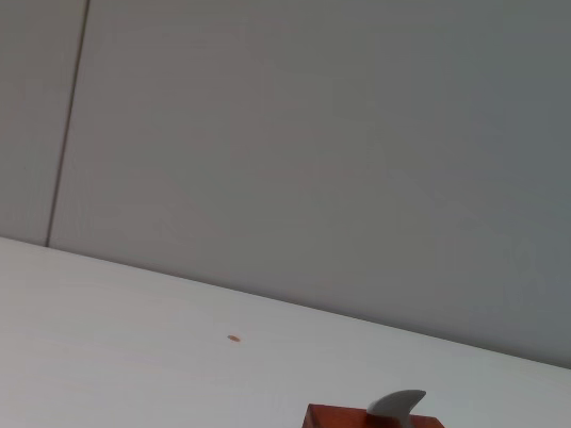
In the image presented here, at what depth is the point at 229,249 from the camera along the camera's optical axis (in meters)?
0.438

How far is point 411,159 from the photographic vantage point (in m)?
0.426

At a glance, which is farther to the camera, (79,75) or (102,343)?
(79,75)

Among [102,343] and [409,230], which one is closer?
[102,343]

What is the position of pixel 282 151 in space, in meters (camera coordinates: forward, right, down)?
(0.424, -0.002, -0.041)

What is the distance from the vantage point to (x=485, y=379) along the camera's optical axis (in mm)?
394

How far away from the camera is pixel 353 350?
38.5 centimetres

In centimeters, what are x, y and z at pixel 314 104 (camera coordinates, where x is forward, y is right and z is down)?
(41.8, 1.9, -7.0)

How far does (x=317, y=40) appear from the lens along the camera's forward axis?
1.342ft

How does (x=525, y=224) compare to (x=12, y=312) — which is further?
(x=525, y=224)

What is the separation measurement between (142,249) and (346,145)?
0.503 ft

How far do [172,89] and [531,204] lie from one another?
0.247 m

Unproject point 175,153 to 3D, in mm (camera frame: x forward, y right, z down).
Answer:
(424, -72, -39)

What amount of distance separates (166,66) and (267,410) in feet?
0.750

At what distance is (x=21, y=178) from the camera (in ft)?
1.394

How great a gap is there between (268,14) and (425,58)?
102 mm

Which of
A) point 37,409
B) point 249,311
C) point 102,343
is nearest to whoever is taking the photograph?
point 37,409

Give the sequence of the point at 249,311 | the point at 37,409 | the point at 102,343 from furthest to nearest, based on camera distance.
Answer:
the point at 249,311, the point at 102,343, the point at 37,409

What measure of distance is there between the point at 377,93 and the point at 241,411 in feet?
0.742

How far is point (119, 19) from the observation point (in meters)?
0.405

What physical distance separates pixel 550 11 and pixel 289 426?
29.9cm

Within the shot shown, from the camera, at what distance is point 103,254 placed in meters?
0.437

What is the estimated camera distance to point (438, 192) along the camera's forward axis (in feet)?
1.414
